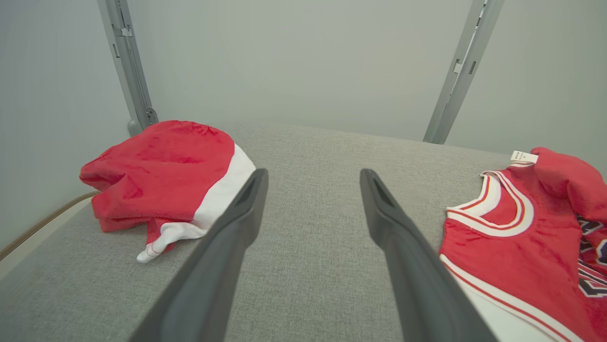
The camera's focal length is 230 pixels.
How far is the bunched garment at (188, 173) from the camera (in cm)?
26.5
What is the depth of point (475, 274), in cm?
20.3
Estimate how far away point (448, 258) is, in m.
0.21
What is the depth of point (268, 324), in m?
0.17
